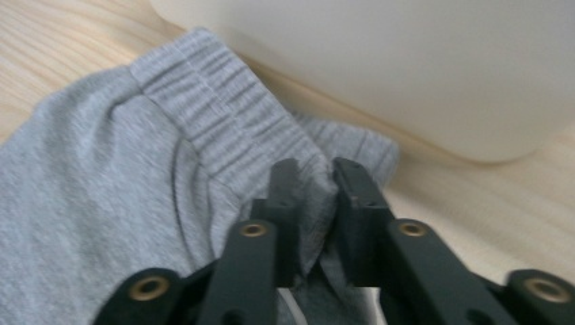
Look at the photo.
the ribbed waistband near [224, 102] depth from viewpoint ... 127 millimetres
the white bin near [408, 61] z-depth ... 109 millimetres
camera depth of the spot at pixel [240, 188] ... 106 millimetres
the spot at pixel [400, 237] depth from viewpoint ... 68 millimetres
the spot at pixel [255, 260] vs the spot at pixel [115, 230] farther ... the spot at pixel [115, 230]
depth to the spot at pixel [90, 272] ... 99 millimetres
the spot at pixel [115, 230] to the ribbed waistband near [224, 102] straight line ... 65 millimetres
